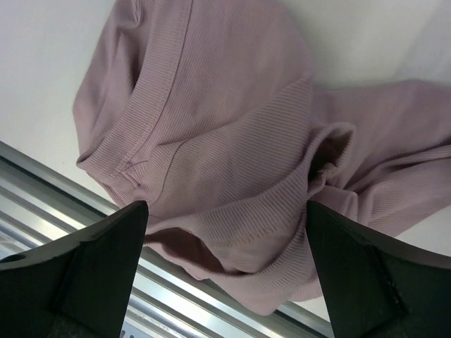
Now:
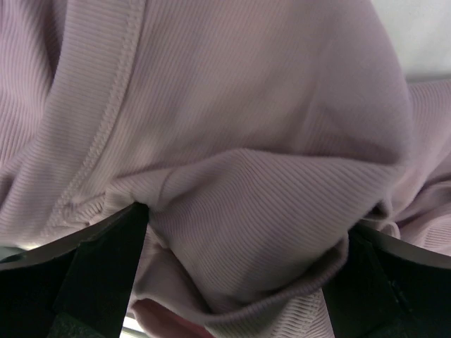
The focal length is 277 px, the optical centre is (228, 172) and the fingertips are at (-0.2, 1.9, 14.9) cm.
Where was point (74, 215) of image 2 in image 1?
[131, 169]
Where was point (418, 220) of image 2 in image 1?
[368, 188]
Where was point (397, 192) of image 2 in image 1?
[344, 171]
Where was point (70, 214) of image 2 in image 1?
[129, 168]
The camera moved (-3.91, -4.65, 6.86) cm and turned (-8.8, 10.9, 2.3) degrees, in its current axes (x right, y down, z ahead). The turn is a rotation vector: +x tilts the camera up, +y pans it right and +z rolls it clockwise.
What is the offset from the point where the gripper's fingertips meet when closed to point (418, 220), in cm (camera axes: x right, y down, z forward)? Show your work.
Match in image 1: (368, 188)
Lens distortion: small
Without the rotation = (368, 188) rotated by (8.8, -10.9, -2.3) degrees = (307, 141)
Shift in x = 307 - 418 = -111 px
Pixels from centre = 307 - 228 = 79 px
Depth = (focal length · move right - pixels from centre · move ahead) / shift = (277 · (-3.91) - 79 · 6.86) / (-111) = (-1083.07 - 541.94) / (-111) = -1625.01 / (-111) = 14.6 cm
Right of the camera ≈ 10.2 cm
Down from the camera ≈ 2.6 cm
From the fingertips = (right, down, depth) - fingertips = (10.2, 2.6, 14.6) - (-0.2, 1.9, 14.9) = (10.4, 0.7, -0.3) cm
Would the fingertips close on that exact spot? no
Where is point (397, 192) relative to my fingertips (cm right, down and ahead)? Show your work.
Match in image 1: (344, 171)
Lens distortion: small
Without the rotation = (344, 171) rotated by (8.8, -10.9, -2.3) degrees = (286, 126)
Shift in x = 286 - 397 = -111 px
Pixels from centre = 286 - 228 = 58 px
Depth = (focal length · move right - pixels from centre · move ahead) / shift = (277 · (-3.91) - 58 · 6.86) / (-111) = (-1083.07 - 397.88) / (-111) = -1480.95 / (-111) = 13.3 cm
Right of the camera = (x - centre x) · depth / focal length = (397 - 228) · 13.3 / 277 = 8.1 cm
Down from the camera = (y - centre y) · depth / focal length = (192 - 172) · 13.3 / 277 = 1.0 cm
From the fingertips = (right, down, depth) - fingertips = (8.1, 1.0, 13.3) - (-0.2, 1.9, 14.9) = (8.3, -0.9, -1.6) cm
Would the fingertips close on that exact spot? no
